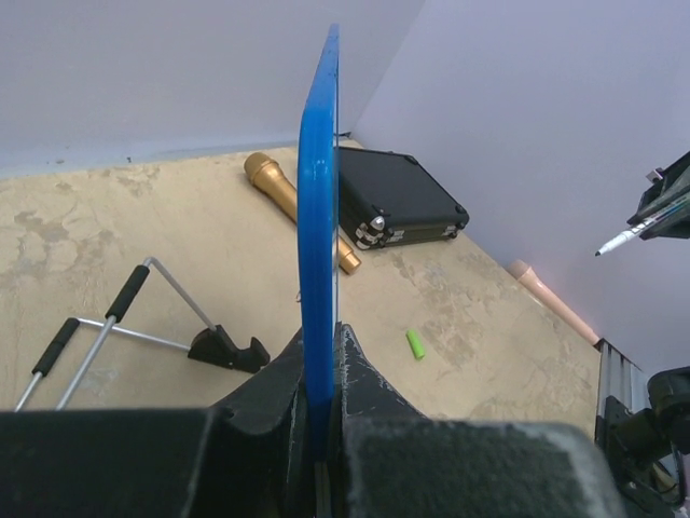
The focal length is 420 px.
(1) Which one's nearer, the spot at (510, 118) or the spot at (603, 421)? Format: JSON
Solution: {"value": "spot at (603, 421)"}
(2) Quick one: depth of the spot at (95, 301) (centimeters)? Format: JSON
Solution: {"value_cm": 37.8}
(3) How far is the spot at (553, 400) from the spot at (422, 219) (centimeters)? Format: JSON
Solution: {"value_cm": 35.0}
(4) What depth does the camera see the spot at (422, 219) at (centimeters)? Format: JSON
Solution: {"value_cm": 71.1}
